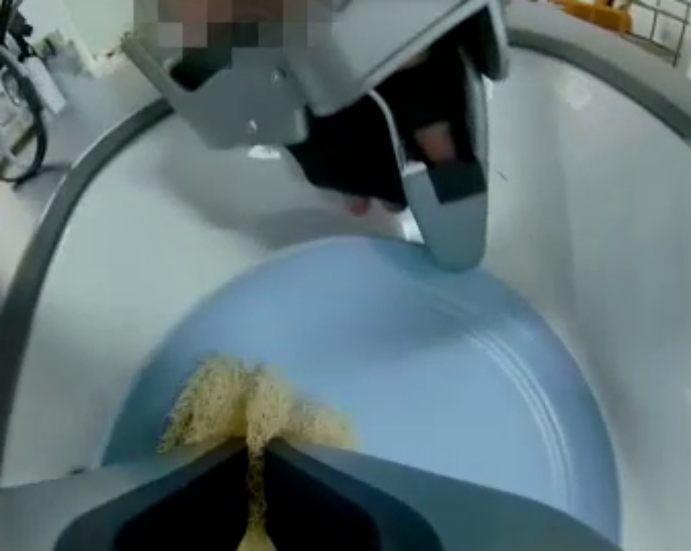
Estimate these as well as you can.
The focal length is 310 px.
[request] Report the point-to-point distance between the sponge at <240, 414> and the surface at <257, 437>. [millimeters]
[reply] My estimate is 10mm.
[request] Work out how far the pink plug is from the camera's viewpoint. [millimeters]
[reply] No pink plug in view, so I can't say.
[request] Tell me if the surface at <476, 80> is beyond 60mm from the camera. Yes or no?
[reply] yes
